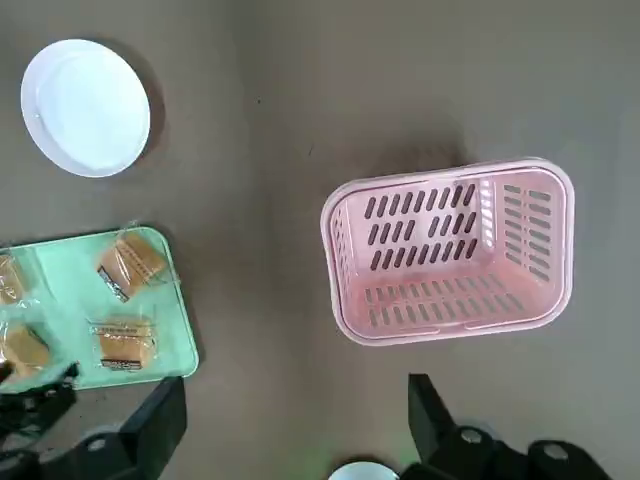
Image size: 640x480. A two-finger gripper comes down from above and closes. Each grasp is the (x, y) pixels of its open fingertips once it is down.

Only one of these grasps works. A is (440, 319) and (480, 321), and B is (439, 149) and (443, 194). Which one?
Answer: B

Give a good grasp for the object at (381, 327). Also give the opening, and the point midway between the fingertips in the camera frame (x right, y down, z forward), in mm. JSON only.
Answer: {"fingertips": [[437, 158], [438, 187]], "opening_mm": 34, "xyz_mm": [135, -79, 447]}

